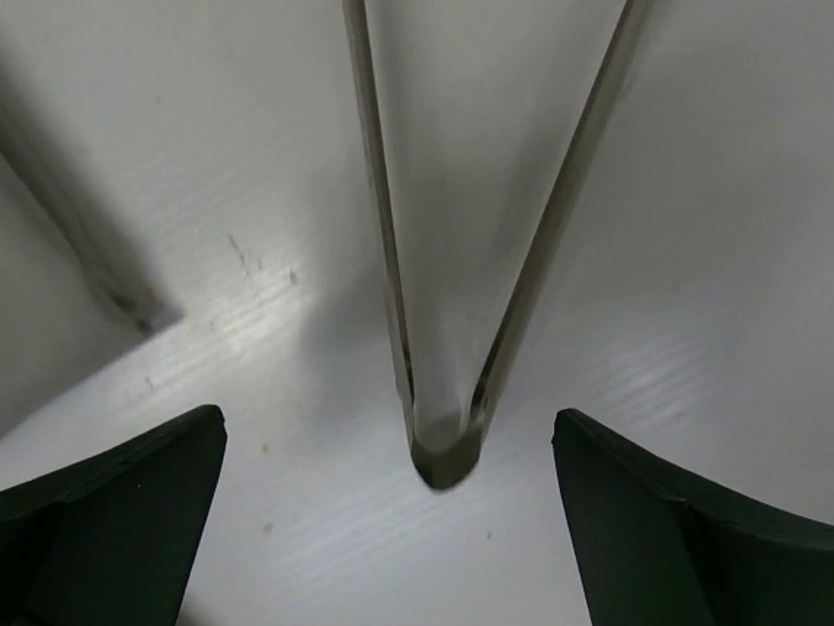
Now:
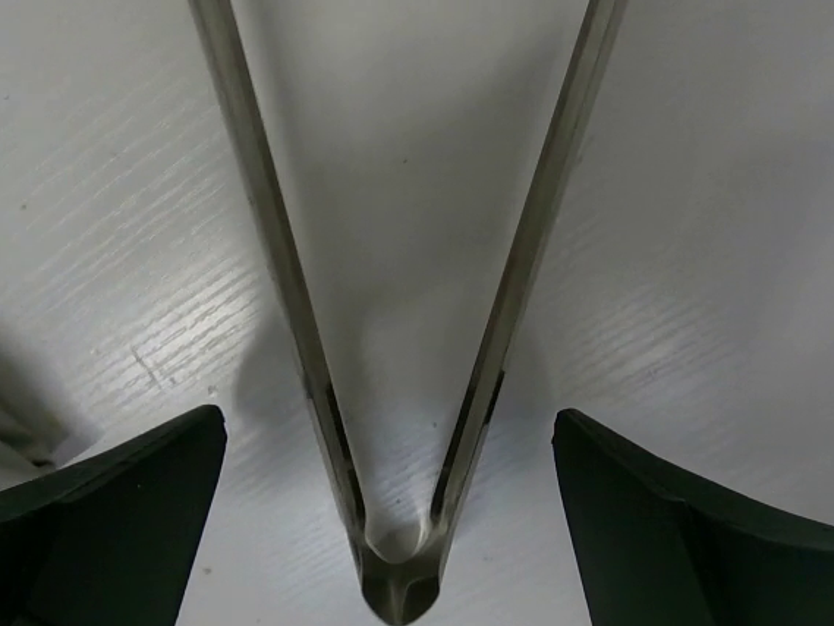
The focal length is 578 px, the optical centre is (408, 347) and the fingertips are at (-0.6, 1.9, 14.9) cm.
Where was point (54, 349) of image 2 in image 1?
[163, 230]
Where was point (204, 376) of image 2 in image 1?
[288, 262]
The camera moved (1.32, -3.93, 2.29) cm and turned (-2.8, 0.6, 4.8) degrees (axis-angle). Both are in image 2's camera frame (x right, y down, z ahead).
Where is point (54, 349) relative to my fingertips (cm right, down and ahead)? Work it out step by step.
Match in image 1: (163, 230)
Lens distortion: small
Without the rotation = (163, 230) rotated by (2.8, -0.6, -4.8) degrees = (143, 221)
Disparity in y = 221 - 349 = -128 px
Pixels from centre = 221 - 347 = -126 px
Depth = (focal length * move down - pixels from centre * move ahead) / disparity = (578 * (-3.93) - (-126) * 2.29) / (-128) = (-2271.54 - (-288.54)) / (-128) = -1983 / (-128) = 15.5 cm
Right of the camera = (x - centre x) * depth / focal length = (54 - 408) * 15.5 / 578 = -9.5 cm
Down from the camera = (y - centre y) * depth / focal length = (349 - 347) * 15.5 / 578 = 0.1 cm
From the fingertips = (right, down, depth) - fingertips = (-9.5, 0.1, 15.5) - (-0.6, 1.9, 14.9) = (-8.9, -1.8, 0.6) cm
Between the fingers? no
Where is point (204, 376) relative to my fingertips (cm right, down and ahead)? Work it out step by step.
Match in image 1: (288, 262)
Lens distortion: small
Without the rotation = (288, 262) rotated by (2.8, -0.6, -4.8) degrees = (273, 243)
Disparity in y = 243 - 376 = -133 px
Pixels from centre = 243 - 347 = -104 px
Depth = (focal length * move down - pixels from centre * move ahead) / disparity = (578 * (-3.93) - (-104) * 2.29) / (-133) = (-2271.54 - (-238.16)) / (-133) = -2033.38 / (-133) = 15.3 cm
Right of the camera = (x - centre x) * depth / focal length = (204 - 408) * 15.3 / 578 = -5.4 cm
Down from the camera = (y - centre y) * depth / focal length = (376 - 347) * 15.3 / 578 = 0.8 cm
From the fingertips = (right, down, depth) - fingertips = (-5.4, 0.8, 15.3) - (-0.6, 1.9, 14.9) = (-4.8, -1.1, 0.4) cm
Between the fingers? maybe
